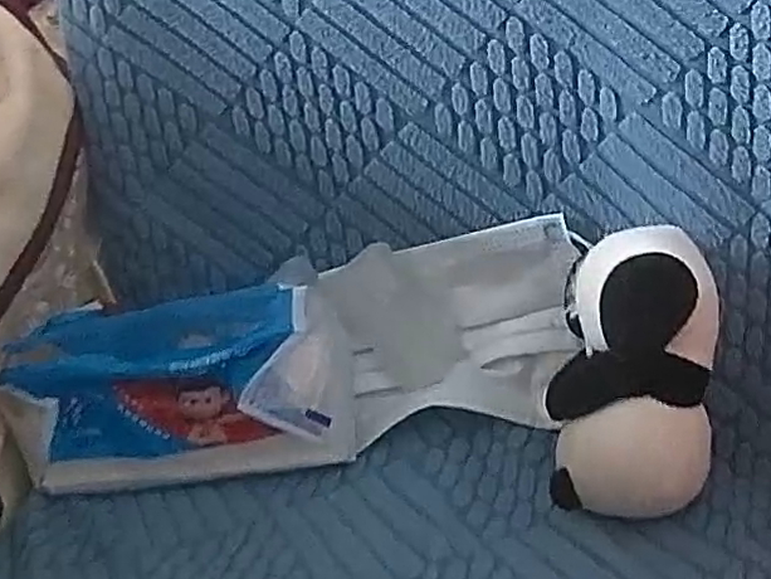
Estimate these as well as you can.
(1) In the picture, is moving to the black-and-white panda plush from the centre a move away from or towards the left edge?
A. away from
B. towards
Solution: A
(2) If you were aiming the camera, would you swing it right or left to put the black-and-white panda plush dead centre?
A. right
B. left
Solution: A
